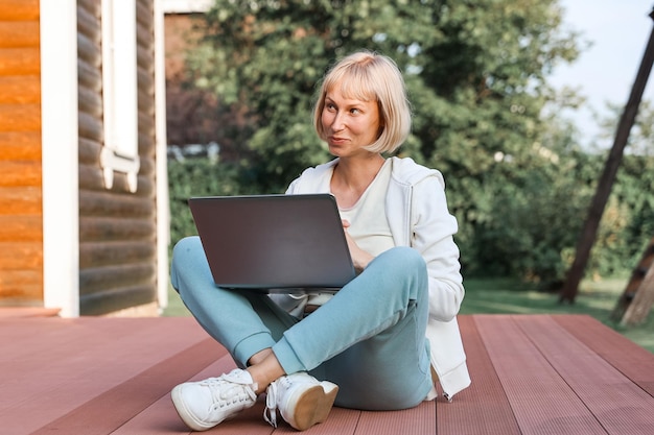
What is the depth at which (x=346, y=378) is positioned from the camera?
87.0 inches

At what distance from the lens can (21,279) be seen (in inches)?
196

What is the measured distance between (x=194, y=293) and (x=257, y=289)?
0.48 feet

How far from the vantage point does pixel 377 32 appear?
11.0 m

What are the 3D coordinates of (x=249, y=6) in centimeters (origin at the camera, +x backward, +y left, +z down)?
(-1175, 99, -268)

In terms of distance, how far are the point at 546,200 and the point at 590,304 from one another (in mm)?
2169

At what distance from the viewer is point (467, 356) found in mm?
3418

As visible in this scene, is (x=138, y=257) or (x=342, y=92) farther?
(x=138, y=257)

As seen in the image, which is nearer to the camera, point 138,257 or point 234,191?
point 138,257

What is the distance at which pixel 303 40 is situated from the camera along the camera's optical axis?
11242mm

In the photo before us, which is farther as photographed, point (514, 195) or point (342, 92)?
point (514, 195)

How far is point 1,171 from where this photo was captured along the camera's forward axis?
196 inches

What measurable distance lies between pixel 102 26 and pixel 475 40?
651cm

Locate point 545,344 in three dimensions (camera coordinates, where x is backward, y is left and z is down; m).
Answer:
(-3.76, -0.89, 0.52)

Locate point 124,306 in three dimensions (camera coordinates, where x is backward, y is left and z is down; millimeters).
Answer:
(-6035, 1318, 579)

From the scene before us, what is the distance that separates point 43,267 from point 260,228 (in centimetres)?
324

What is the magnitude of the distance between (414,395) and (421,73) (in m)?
10.0

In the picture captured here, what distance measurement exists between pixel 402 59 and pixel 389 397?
954cm

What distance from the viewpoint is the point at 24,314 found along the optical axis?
15.3 feet

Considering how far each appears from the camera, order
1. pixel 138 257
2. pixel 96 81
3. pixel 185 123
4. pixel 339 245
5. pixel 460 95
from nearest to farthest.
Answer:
pixel 339 245 < pixel 96 81 < pixel 138 257 < pixel 460 95 < pixel 185 123

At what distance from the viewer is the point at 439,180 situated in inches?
91.0

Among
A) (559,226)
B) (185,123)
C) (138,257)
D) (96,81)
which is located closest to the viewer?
(96,81)

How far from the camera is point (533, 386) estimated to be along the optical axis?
2.70 m
